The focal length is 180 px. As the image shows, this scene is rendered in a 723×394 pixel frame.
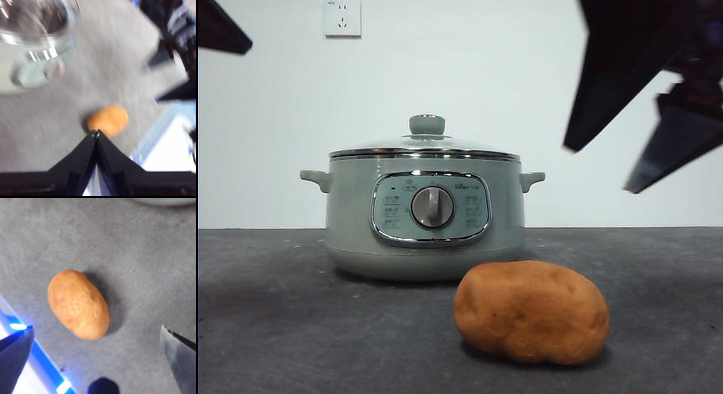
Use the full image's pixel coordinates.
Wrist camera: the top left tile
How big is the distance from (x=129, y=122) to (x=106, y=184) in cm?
35.7

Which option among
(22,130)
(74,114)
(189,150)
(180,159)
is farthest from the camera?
(189,150)

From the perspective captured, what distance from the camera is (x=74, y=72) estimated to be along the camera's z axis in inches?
17.06

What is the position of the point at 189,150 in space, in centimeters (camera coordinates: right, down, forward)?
(24.1, 13.7, 49.3)

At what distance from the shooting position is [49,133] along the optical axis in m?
0.32

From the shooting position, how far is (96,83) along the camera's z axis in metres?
0.45

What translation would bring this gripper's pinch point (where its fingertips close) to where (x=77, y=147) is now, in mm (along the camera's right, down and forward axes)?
(-9, 0, -31)

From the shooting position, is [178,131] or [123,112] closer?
[123,112]

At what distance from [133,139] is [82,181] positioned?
35.5 centimetres

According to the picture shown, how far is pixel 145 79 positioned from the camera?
0.57 m

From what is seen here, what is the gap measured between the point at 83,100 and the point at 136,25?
498 millimetres

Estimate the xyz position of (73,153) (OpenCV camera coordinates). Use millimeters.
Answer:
(-12, 28, 95)

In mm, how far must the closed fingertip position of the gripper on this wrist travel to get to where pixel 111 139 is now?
261

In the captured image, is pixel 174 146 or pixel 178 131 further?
pixel 178 131

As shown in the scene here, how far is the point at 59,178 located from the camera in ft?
0.18

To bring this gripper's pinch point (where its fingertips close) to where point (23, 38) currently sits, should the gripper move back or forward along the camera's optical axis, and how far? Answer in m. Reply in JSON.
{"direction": "forward", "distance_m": 0.092}

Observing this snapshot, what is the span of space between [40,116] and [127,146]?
0.19m

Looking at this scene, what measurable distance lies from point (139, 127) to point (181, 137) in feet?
0.48

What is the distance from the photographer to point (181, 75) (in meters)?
0.71

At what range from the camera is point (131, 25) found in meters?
0.72

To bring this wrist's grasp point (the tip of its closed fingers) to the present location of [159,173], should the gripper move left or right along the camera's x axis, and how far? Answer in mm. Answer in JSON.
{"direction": "right", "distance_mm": 20}

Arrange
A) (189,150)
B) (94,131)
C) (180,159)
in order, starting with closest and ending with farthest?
(94,131) → (180,159) → (189,150)

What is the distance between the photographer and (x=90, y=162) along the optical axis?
9.7cm

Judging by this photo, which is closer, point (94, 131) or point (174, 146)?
point (94, 131)

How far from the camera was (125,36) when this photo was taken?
65.0 cm

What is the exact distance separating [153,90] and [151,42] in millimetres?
270

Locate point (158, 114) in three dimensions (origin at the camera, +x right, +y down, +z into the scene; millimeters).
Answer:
(164, 45, 509)
